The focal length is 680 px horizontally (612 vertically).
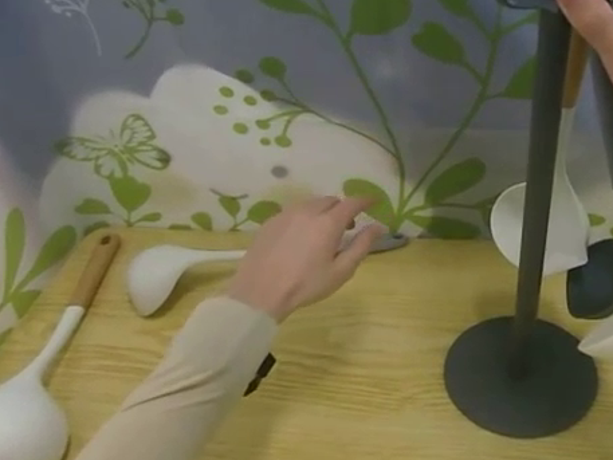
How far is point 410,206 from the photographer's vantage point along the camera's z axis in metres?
0.718

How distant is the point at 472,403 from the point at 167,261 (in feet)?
1.133

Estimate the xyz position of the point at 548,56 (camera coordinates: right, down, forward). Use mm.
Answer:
(141, -113, 372)

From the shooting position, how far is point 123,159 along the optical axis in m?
0.780

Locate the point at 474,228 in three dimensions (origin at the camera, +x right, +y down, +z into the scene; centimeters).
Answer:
(18.7, -0.1, 73.7)

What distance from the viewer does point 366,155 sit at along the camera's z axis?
662 mm

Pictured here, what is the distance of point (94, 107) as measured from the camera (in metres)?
0.742

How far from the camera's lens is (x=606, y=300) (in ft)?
1.737

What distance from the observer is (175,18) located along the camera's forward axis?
0.599 meters

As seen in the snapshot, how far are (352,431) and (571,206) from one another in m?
0.281

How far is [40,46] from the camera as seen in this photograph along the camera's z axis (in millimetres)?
690

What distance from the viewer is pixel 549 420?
0.567 meters

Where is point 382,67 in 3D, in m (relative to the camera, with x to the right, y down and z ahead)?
(0.063, -0.153, 0.561)

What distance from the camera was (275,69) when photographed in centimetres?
60.5
